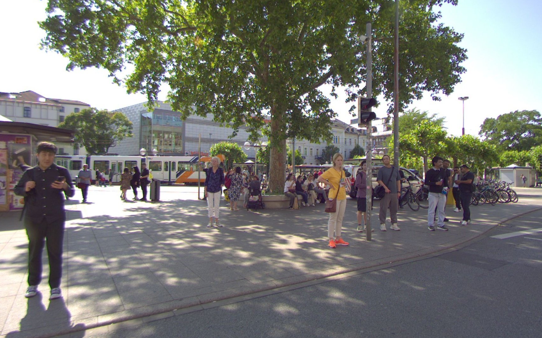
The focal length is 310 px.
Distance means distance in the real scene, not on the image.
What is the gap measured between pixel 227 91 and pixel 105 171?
3154 centimetres

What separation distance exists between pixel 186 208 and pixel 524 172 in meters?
50.1

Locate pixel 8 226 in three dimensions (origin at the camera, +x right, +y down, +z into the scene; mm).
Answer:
(-6437, 1341, 7786)

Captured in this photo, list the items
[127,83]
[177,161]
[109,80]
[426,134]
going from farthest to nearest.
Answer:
[177,161] > [426,134] > [127,83] > [109,80]

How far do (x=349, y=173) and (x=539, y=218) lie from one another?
818cm

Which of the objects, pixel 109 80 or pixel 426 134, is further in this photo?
pixel 426 134

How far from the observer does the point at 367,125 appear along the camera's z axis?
21.6 ft

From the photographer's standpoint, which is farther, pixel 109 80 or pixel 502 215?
pixel 109 80

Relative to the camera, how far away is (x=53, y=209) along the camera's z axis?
3.77 meters

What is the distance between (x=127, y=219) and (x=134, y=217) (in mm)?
393

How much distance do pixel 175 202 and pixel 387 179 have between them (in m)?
9.04

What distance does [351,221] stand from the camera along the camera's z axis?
28.3 ft

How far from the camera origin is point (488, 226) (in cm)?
802

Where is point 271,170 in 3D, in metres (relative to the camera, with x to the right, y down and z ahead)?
(0.05, 0.05, 15.80)

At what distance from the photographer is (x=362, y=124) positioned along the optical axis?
6441 millimetres

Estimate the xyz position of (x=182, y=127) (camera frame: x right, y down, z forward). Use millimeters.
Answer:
(-18136, -8164, 64187)

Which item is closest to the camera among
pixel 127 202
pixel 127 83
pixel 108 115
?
pixel 127 202

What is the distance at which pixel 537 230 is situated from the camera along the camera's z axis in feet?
24.6

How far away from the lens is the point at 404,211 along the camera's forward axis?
1099 centimetres

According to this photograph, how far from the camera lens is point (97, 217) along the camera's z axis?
909cm

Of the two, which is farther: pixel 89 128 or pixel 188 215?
pixel 89 128

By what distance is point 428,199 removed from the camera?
7870 millimetres

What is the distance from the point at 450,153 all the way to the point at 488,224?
21.8 m
